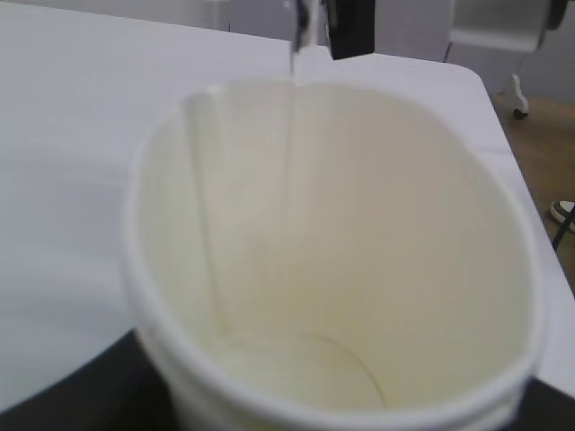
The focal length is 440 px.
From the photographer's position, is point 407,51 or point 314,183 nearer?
point 314,183

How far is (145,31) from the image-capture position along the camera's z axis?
1.541 feet

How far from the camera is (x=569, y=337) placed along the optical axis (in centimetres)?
22.6

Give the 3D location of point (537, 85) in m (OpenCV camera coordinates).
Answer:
(1.001, -0.461, 1.785)

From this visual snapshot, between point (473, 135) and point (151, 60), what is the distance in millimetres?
298

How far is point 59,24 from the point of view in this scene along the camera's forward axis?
1.506 ft

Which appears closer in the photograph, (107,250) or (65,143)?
(107,250)

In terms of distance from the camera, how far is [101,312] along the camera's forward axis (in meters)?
0.216

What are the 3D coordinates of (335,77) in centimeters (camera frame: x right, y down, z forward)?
(4.7, -11.9, 42.9)

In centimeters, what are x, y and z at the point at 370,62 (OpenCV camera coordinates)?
(8.6, -14.3, 45.7)

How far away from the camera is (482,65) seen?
1727mm

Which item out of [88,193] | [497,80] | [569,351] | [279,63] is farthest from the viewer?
[497,80]

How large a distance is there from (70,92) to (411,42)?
1473 millimetres

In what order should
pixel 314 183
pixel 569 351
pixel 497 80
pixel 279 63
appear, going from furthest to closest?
pixel 497 80
pixel 279 63
pixel 569 351
pixel 314 183

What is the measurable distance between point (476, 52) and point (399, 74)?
1.457 meters

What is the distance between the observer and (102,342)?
0.204m

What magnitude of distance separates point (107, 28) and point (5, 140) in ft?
0.690

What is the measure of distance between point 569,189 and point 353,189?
61.83 inches

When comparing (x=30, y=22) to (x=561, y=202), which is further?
(x=561, y=202)

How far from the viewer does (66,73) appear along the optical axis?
1.270 feet

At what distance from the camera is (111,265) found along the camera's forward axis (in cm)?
23.7

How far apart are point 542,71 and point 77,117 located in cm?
187.2

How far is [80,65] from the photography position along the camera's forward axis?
400mm
